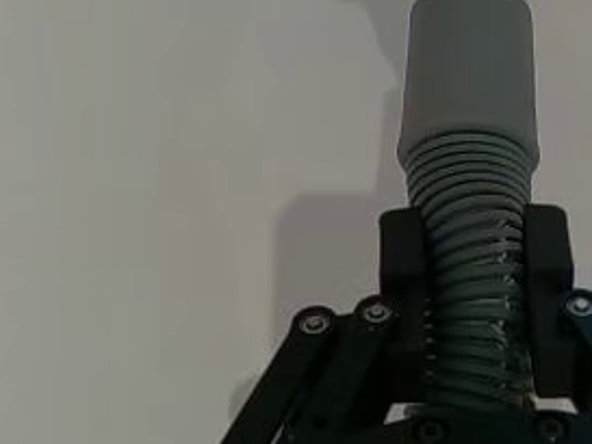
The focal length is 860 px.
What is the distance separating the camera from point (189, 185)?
0.924ft

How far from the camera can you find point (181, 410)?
24.7 centimetres

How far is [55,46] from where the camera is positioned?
297 millimetres

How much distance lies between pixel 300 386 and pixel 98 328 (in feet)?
0.40

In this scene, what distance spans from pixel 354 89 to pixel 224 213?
0.07 metres

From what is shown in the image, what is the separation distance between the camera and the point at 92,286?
260 millimetres

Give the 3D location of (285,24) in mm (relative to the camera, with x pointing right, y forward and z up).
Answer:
(-4, 318, 74)

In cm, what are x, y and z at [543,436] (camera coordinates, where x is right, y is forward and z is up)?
(3.4, 11.6, -2.9)

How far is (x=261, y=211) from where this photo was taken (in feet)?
0.92

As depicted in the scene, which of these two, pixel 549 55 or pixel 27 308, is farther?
pixel 549 55

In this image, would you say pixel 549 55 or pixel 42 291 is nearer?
pixel 42 291

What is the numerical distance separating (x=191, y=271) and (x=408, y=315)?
124mm

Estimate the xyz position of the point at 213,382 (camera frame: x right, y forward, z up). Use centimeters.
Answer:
(-2.2, 25.2, -4.4)

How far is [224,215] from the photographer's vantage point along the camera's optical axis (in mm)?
279

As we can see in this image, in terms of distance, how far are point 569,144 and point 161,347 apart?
179 mm

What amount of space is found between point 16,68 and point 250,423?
192 millimetres

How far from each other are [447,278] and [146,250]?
5.20 inches

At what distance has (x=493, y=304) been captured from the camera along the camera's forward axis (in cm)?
15.5

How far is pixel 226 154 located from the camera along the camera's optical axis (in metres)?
0.29

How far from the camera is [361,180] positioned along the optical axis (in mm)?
294
